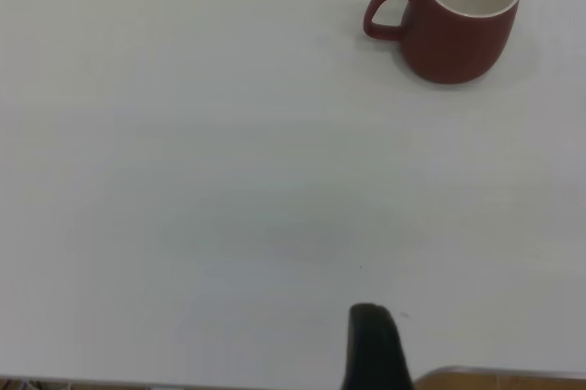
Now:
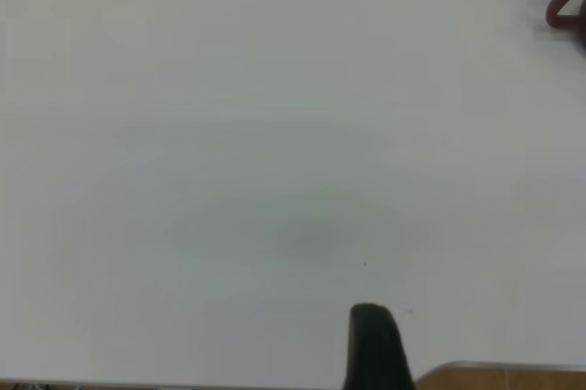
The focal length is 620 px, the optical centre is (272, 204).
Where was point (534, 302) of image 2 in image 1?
[531, 307]
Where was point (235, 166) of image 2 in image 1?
[234, 166]
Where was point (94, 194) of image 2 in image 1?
[93, 191]
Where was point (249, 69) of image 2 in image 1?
[250, 70]
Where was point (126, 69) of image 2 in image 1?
[127, 67]
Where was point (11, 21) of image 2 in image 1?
[12, 17]
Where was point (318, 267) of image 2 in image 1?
[316, 269]
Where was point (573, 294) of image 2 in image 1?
[569, 300]
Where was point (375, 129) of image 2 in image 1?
[375, 132]
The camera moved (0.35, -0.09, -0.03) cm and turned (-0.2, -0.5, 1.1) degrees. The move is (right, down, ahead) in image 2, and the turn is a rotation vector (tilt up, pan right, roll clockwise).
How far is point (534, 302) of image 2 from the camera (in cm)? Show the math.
Same point in image 1: (531, 307)
Lens distortion: small
Without the rotation = (531, 307) rotated by (0.2, 0.5, -1.1) degrees = (539, 300)
Parallax in x = 539 - 534 = 5 px, too small to triangulate
Estimated depth: about 45.8 cm
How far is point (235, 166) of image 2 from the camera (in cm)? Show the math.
Same point in image 1: (234, 166)
Lens distortion: small
Without the rotation = (234, 166) rotated by (0.2, 0.5, -1.1) degrees = (239, 165)
Parallax in x = 239 - 235 = 4 px, too small to triangulate
Estimated depth: about 51.3 cm
